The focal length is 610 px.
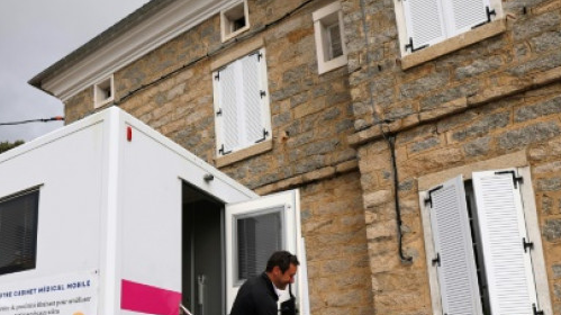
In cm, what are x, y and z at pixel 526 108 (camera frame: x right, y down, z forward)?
(243, -47, 625)

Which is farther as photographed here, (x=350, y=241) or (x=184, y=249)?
(x=350, y=241)

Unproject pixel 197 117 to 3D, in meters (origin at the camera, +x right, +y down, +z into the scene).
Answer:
(-1.34, -0.63, 9.74)

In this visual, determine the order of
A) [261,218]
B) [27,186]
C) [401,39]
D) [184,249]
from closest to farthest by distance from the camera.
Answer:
[27,186] < [261,218] < [184,249] < [401,39]

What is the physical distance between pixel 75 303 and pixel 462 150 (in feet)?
14.5

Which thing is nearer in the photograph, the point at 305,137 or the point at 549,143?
the point at 549,143

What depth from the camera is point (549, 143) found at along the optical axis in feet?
19.8

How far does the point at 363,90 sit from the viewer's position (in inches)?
289

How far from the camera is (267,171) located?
28.2ft

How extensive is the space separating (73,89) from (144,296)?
944 centimetres

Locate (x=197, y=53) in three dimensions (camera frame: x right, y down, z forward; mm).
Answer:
(-1374, -1689, 10053)

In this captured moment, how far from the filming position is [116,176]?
362 cm

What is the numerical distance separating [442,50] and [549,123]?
1.39 metres

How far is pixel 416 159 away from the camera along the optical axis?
267 inches

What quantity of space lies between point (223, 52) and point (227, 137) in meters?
1.38

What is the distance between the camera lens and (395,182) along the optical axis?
6.81 metres

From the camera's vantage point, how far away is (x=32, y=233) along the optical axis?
397 cm

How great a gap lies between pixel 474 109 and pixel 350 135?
1517 mm

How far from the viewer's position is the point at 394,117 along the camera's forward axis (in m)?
7.02

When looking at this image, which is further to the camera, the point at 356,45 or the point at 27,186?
the point at 356,45

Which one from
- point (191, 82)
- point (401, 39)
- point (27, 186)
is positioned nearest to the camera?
point (27, 186)

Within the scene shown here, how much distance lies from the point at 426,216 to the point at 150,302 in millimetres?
3682

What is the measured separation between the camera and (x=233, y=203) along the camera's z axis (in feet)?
16.5
